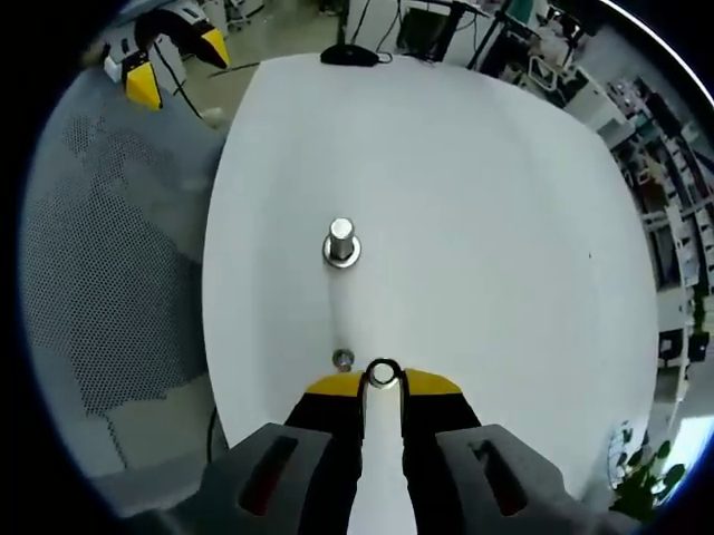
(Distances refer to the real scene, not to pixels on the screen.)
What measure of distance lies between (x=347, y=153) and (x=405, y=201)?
94 mm

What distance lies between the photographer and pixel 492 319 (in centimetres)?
23.9

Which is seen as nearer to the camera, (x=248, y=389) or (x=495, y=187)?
(x=248, y=389)

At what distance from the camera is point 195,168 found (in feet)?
0.766

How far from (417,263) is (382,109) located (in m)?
0.238

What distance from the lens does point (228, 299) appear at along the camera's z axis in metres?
0.204

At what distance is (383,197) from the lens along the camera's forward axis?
0.834ft

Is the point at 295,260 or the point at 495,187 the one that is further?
the point at 495,187

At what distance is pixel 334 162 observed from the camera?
258 millimetres

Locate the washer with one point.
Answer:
[383, 373]

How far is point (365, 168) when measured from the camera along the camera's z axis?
26.1cm

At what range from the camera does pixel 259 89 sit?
28.2cm

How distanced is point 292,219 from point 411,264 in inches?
5.19

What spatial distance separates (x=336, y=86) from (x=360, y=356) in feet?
1.287

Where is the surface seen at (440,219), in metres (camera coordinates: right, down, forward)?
(0.075, -0.056, 0.258)

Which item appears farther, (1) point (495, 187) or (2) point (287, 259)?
(1) point (495, 187)

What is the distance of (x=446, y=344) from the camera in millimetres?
225

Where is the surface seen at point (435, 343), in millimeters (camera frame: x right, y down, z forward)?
(62, 76, 224)
